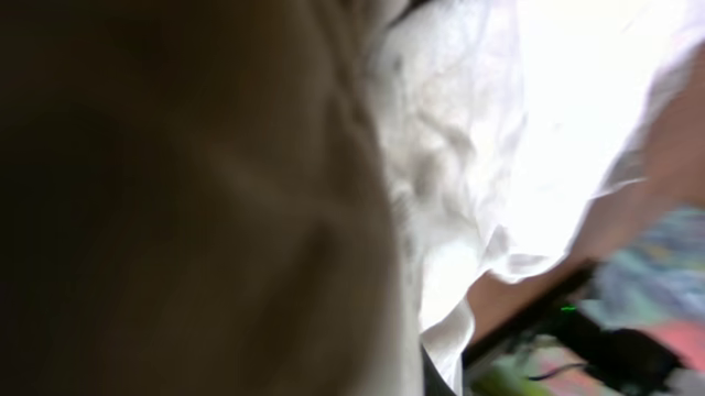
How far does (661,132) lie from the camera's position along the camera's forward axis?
470 mm

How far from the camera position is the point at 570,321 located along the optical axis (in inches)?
20.45

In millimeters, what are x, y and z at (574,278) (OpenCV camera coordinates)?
(374, 136, 605)

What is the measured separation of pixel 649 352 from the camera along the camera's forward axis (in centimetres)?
46.2

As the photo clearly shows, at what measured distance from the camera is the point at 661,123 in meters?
0.450

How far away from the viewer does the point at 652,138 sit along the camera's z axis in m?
0.459

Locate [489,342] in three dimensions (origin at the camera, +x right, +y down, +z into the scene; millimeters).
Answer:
(200, 214, 529)

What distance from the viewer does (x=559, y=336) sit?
0.517 m

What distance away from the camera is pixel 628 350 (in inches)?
18.36

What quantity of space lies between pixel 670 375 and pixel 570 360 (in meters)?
0.108

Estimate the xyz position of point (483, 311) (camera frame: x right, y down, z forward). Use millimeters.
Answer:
(156, 137, 434)

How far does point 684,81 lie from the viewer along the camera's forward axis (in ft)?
1.370

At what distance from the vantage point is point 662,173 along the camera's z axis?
0.591 meters
